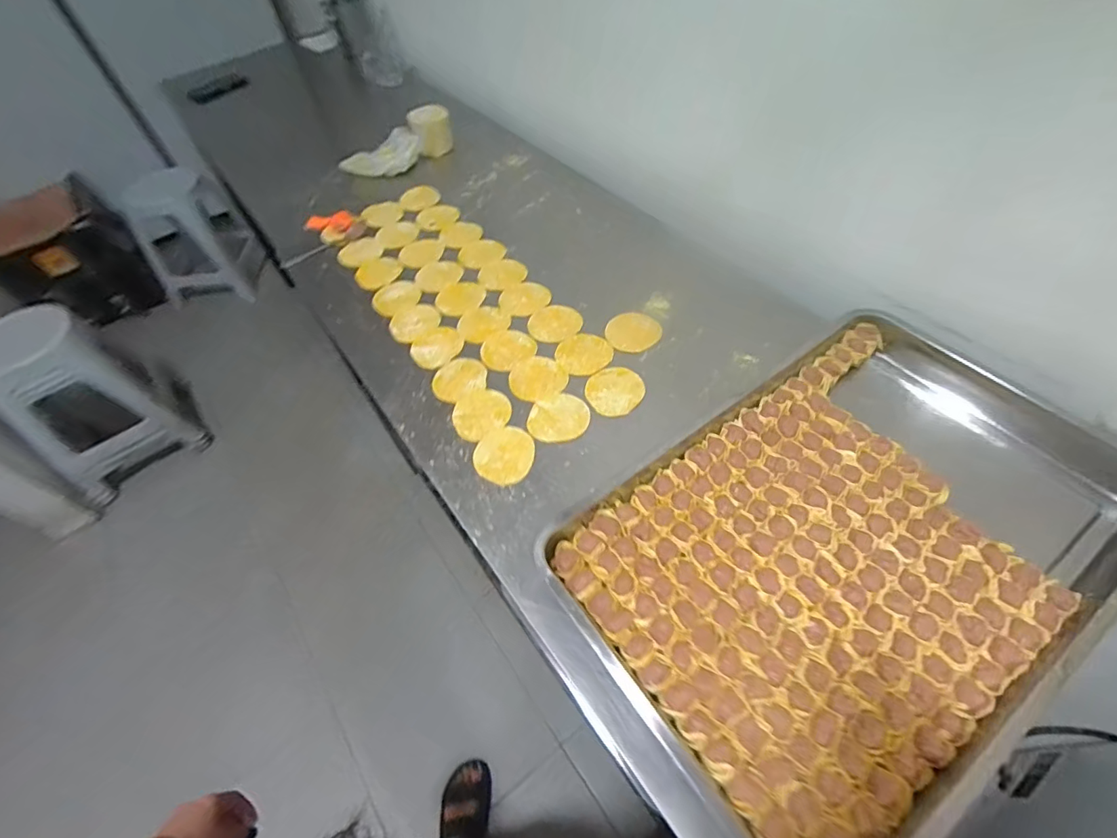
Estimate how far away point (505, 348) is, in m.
0.787
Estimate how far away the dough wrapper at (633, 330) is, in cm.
79.0
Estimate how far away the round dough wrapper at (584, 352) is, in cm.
77.3
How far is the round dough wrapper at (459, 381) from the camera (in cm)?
76.6
